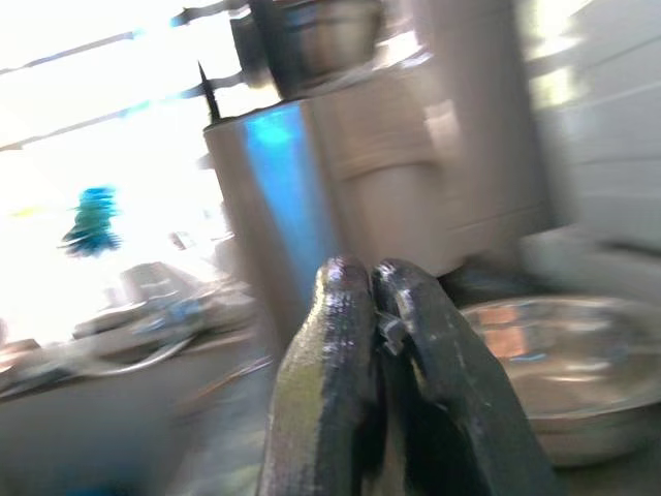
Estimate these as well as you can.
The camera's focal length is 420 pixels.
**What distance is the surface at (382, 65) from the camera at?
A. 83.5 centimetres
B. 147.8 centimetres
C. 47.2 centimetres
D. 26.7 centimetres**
C

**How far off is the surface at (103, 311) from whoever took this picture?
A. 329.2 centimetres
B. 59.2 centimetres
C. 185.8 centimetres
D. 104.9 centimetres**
B

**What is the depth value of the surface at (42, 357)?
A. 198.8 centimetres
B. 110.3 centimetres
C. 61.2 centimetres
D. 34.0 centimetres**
C

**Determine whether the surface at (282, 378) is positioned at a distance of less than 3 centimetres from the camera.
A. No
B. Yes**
A

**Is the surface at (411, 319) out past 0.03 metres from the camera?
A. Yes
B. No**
A

